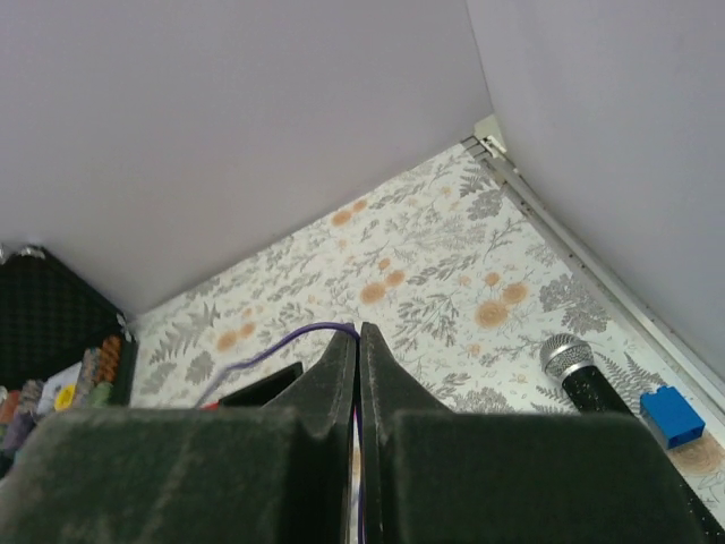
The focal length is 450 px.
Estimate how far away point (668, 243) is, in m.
0.40
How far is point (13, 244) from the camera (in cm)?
72.2
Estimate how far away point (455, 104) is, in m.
0.76
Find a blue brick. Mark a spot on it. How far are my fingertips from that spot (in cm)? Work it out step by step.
Where the fingertips would meet: pixel (358, 334), depth: about 14.9 cm
Blue brick: pixel (671, 415), depth: about 38.4 cm
Ahead = object depth - fingertip depth = 38.4 - 14.9 = 23.5 cm
Right of the fingertips: about 27.0 cm
Down from the fingertips: about 10.2 cm
Straight-line distance = sqrt(ahead^2 + right^2 + down^2) = sqrt(23.5^2 + 27.0^2 + 10.2^2) = 37.2 cm
